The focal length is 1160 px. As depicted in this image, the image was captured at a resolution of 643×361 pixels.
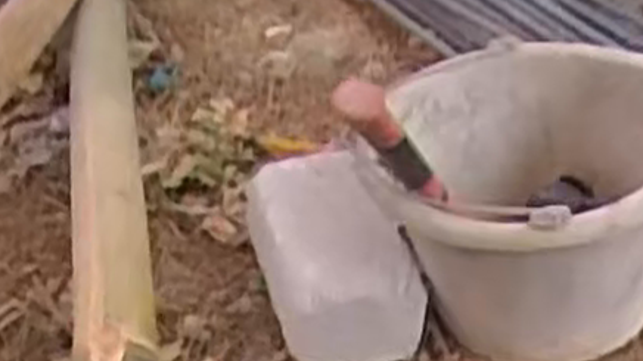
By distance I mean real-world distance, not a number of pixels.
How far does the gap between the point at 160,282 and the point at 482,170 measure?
291 mm

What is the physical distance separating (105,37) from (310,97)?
228mm

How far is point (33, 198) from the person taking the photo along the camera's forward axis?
1.098 m

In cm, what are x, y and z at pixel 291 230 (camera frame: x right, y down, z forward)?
(-2.4, 4.0, 91.4)

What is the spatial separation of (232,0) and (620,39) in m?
0.451

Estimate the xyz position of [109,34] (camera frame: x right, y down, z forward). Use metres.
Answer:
(-0.214, -0.148, 1.162)

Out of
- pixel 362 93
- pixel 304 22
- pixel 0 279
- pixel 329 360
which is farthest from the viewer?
pixel 304 22

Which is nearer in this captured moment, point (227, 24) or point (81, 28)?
point (81, 28)

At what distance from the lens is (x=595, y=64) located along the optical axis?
0.931 meters

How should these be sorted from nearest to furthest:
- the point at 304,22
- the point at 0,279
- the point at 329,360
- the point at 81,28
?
the point at 329,360 → the point at 0,279 → the point at 81,28 → the point at 304,22

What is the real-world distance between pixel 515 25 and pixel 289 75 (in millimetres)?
242

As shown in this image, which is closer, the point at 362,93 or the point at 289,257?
the point at 362,93

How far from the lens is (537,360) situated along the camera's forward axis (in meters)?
0.908

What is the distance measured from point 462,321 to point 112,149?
327mm

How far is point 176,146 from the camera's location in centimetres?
114.4

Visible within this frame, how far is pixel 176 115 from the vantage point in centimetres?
121.0

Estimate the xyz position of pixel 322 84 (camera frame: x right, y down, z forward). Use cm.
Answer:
(0.0, -10.3, 125.1)

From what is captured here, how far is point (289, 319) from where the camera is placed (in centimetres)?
89.1

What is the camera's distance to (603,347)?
0.887 meters

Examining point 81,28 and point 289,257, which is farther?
point 81,28

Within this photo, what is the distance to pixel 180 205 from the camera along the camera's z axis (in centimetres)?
107.7

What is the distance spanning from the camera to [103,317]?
2.570ft

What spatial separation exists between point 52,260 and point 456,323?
36.5 cm
